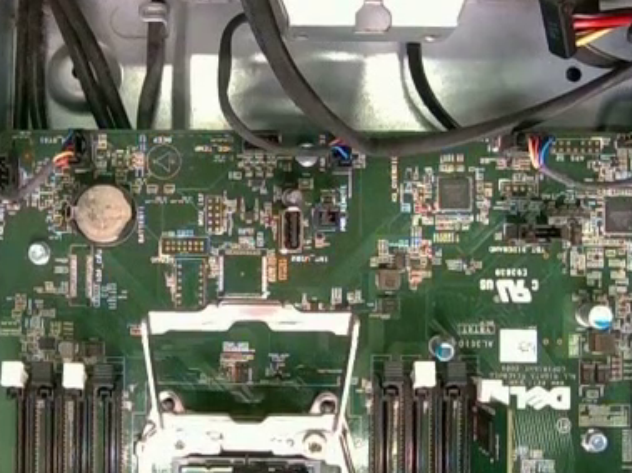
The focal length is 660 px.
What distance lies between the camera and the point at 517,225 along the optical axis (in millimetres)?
237

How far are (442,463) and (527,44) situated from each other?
15.6 cm

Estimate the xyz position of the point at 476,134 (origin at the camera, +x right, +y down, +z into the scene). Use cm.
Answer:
(5.3, -3.5, 23.2)

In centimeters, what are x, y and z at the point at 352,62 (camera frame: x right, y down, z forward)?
(1.3, -6.5, 25.0)

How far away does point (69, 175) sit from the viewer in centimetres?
22.5

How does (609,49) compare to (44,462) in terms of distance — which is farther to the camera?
(609,49)

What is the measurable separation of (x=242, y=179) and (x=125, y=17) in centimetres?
8.1

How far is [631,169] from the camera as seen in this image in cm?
24.7

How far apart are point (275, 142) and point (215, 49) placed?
47mm

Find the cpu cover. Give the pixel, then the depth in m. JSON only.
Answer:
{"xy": [254, 320], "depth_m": 0.222}

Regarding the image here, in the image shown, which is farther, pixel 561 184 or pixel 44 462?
pixel 561 184

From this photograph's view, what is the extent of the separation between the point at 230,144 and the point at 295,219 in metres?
0.037

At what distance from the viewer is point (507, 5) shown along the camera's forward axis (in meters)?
0.258

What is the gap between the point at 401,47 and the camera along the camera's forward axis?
25.1 centimetres

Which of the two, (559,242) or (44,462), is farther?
(559,242)

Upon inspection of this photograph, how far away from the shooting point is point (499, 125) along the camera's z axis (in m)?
0.231

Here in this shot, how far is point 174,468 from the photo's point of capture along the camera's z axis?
0.222 m

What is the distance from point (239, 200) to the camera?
23.1 cm
